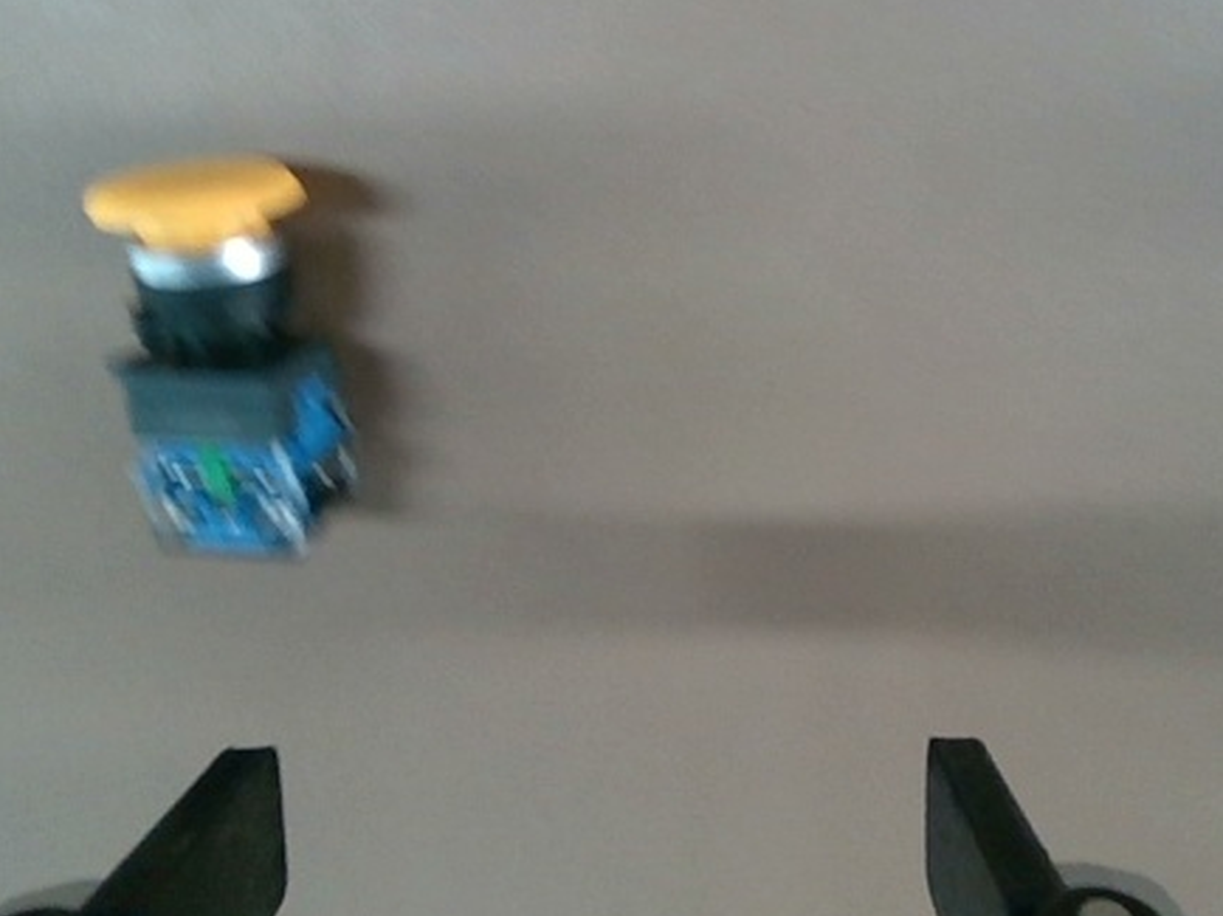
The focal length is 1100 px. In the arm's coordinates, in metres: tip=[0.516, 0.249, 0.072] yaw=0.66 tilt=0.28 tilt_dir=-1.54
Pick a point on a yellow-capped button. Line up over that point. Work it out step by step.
Yellow-capped button: at (218, 359)
Spot straight below the gripper: (693, 526)
Gap right in the picture ~ -0.090 m
Gap up in the picture ~ 0.045 m
Picture right, in the arm's axes = (cos(yaw), sin(yaw)) = (cos(0.66), sin(0.66)) = (0.790, 0.613)
Picture up, in the arm's axes = (-sin(yaw), cos(yaw)) = (-0.613, 0.790)
Move = gap right * picture right + gap up * picture up = -0.090 * (0.790, 0.613) + 0.045 * (-0.613, 0.790) = (-0.099, -0.020) m
New position = tip + move = (0.516, 0.249) + (-0.099, -0.020) = (0.417, 0.229) m
Length of the move = sqrt((-0.099)**2 + (-0.020)**2) = 0.101 m
Lined up to begin with (within 0.02 m)? 0.101 >= 0.02, so no
